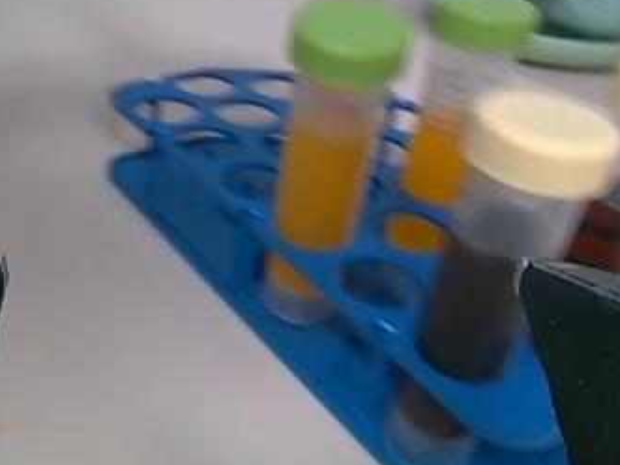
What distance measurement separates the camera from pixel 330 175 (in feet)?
0.790

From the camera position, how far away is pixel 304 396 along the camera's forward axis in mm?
261

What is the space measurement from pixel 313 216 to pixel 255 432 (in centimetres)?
7.4

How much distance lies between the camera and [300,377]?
0.265 m

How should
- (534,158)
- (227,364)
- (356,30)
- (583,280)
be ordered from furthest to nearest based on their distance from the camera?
1. (227,364)
2. (356,30)
3. (534,158)
4. (583,280)

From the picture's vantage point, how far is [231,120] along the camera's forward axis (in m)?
0.358

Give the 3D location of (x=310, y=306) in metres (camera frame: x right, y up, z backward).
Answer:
(0.000, -0.027, -0.274)

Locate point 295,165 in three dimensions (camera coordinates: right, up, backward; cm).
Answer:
(-0.5, 2.1, -24.4)

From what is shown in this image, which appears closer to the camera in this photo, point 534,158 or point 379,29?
point 534,158

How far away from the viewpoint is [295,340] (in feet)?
0.905

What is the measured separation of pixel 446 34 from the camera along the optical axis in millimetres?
259

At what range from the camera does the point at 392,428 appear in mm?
236

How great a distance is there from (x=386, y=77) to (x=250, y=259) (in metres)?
0.092

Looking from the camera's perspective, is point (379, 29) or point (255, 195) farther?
point (255, 195)

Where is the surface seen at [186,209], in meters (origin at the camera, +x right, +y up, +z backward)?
(-0.053, 0.010, -0.316)

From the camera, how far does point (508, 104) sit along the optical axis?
18.9 centimetres

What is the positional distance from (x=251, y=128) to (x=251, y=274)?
74 mm

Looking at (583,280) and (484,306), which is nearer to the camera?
(583,280)

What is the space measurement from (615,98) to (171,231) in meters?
0.177

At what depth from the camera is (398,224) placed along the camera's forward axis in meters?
0.285

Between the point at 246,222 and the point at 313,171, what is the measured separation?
0.040 m

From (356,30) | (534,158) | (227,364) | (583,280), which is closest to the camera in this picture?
(583,280)

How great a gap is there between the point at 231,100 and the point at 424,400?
182mm
